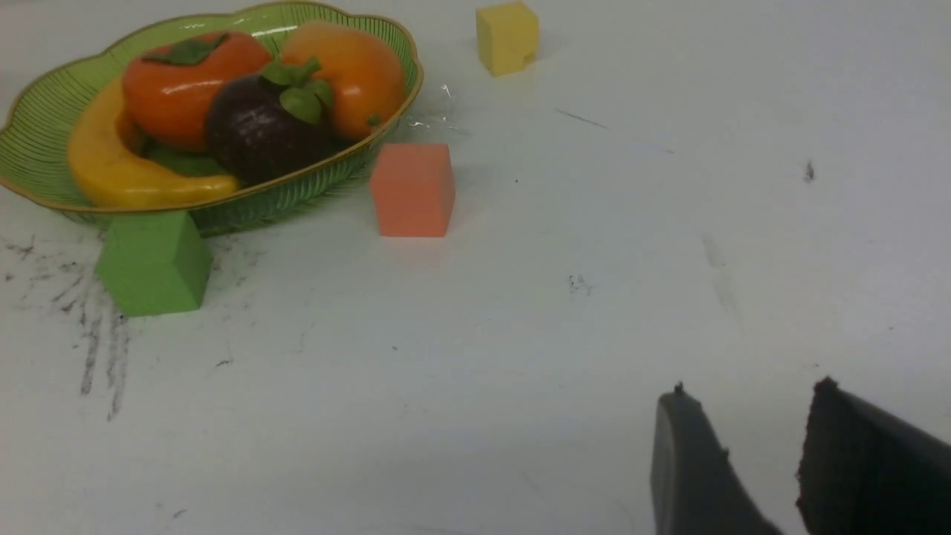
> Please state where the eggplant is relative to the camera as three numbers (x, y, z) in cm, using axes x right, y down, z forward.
(-11.1, -8.7, 36.4)
